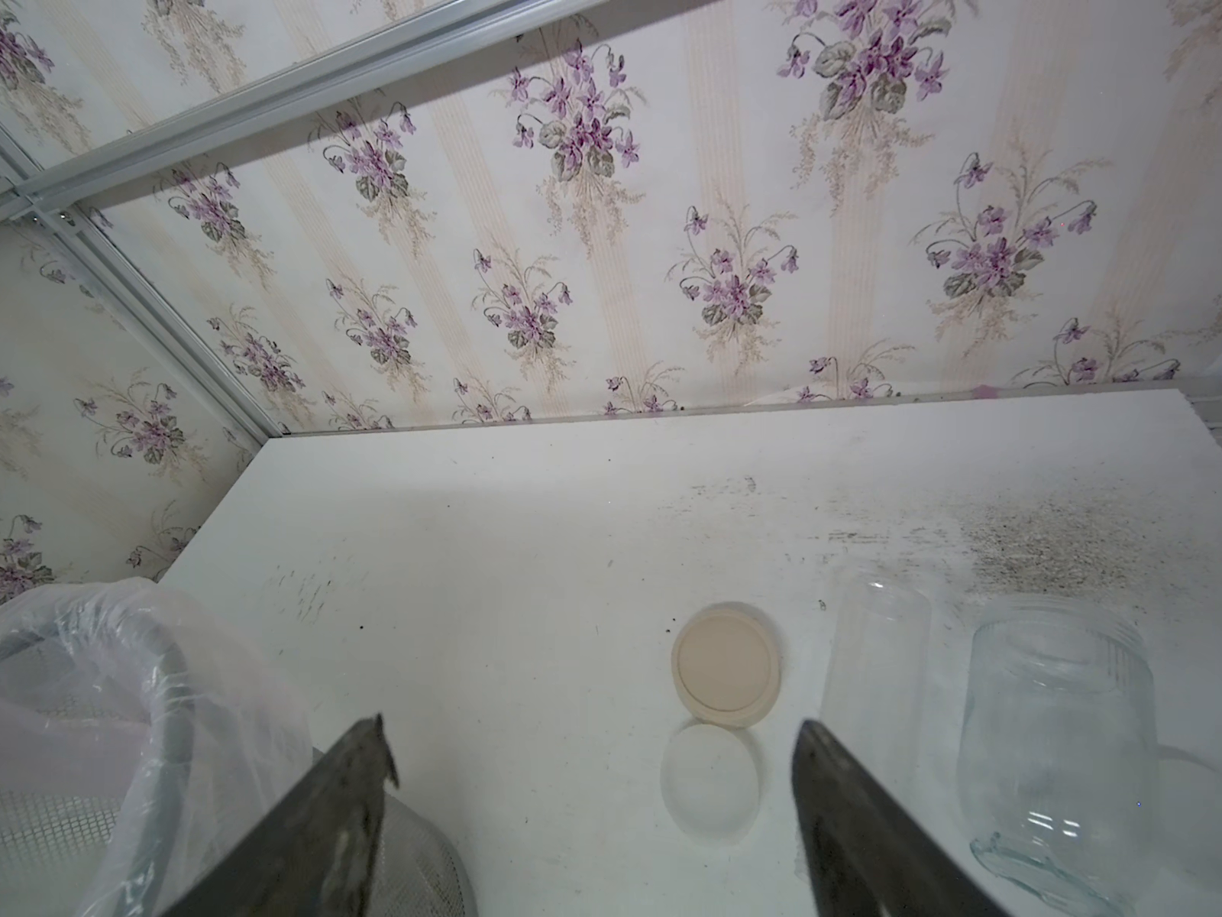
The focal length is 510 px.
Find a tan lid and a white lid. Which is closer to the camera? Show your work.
Tan lid: at (725, 665), depth ≈ 39.6 cm
White lid: at (710, 782), depth ≈ 35.5 cm
Comparison: 35.5 < 39.6
Closer to the camera: white lid
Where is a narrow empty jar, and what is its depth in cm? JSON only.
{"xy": [874, 659], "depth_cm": 37.6}
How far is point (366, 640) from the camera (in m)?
0.519
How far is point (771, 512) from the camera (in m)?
0.482
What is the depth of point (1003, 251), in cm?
45.1
